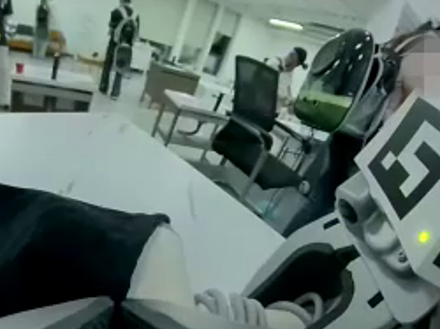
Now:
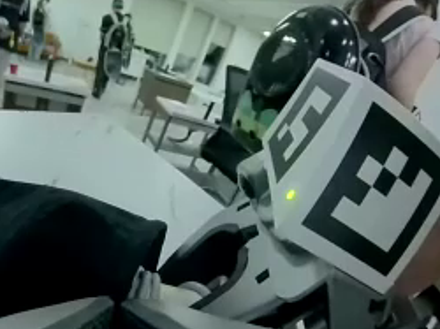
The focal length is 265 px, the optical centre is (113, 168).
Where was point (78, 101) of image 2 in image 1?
[85, 97]
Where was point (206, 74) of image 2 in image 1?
[213, 64]
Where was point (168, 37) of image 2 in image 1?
[172, 29]
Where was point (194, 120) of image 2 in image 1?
[204, 112]
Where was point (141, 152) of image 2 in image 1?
[153, 148]
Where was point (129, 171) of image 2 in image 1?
[142, 170]
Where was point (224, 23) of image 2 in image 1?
[229, 12]
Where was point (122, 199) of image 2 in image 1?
[137, 200]
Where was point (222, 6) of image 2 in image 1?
out of view
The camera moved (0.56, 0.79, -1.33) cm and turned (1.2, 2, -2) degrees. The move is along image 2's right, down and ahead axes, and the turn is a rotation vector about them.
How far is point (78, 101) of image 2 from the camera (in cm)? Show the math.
Match in image 1: (85, 97)
Lens distortion: small
With the camera's turn undone = (85, 97) rotated by (-1.2, -2, 2) degrees = (78, 102)
Shift in y = 102 - 101 = 1 px, too small to triangulate
Depth by eye ~ 191.5 cm
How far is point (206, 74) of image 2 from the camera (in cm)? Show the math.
Match in image 1: (213, 64)
Lens distortion: too large to triangulate
Depth by eye ~ 566.2 cm
